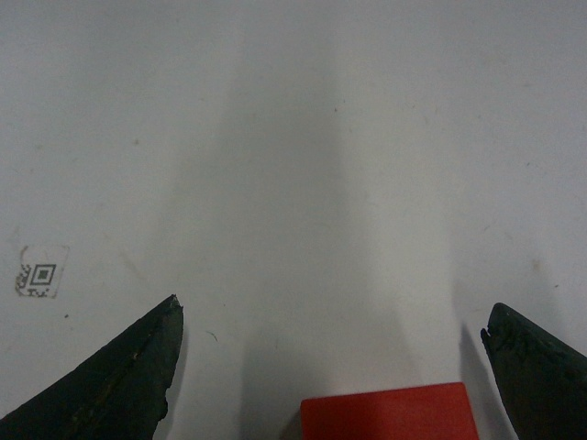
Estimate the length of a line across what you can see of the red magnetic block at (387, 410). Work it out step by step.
Real span ≈ 4.0 cm
Edges: (300, 410), (472, 410)
Span in pixels = 472 − 300 = 172 px
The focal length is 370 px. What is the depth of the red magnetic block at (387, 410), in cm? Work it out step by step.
Depth = focal length × real span / span in pixels = 370 × 4.0 / 172 = 8.6 cm
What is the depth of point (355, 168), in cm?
14.5
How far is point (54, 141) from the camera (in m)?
0.158
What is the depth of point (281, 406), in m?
0.108
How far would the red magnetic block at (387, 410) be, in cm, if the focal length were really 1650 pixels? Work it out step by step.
Depth = focal length × real span / span in pixels = 1650 × 4.0 / 172 = 38.4 cm
